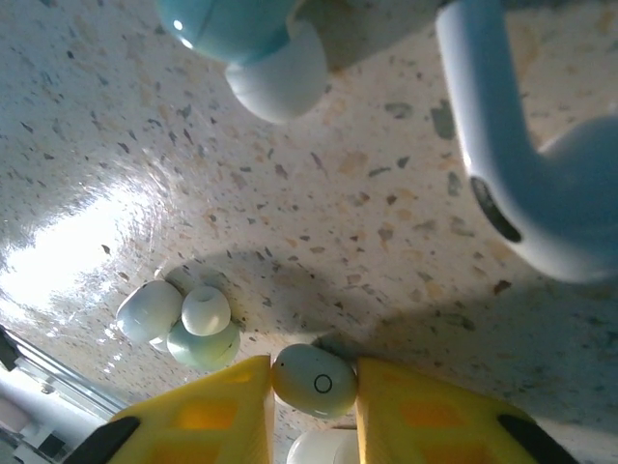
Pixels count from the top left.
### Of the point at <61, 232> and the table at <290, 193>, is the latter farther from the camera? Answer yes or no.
No.

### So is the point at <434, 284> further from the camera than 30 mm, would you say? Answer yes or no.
Yes.

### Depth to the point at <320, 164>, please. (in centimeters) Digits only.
6.0

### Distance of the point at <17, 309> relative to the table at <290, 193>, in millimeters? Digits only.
214

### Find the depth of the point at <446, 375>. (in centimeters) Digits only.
8.1

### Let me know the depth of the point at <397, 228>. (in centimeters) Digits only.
6.2

